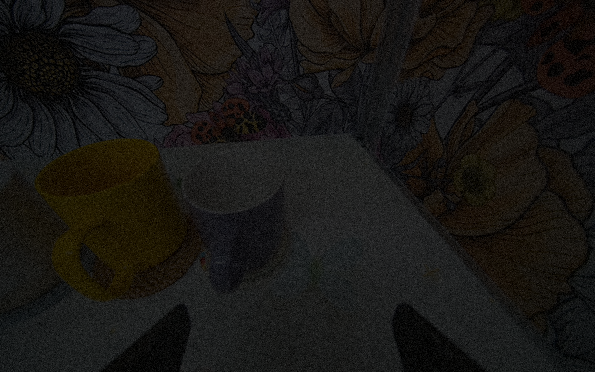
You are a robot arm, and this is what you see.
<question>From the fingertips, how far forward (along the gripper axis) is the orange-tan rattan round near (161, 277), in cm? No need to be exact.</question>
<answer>9</answer>
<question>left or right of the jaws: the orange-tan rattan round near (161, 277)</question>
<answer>left</answer>
